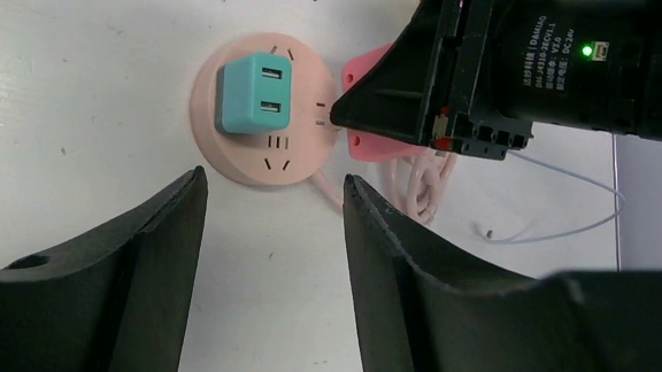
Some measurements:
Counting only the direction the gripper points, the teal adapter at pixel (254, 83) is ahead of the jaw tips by 8.5 centimetres.
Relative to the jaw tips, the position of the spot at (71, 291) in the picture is lower.
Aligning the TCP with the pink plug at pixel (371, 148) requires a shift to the right.
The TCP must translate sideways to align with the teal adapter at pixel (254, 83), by 1.5 centimetres left.
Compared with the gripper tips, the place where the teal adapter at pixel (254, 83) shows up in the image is higher.
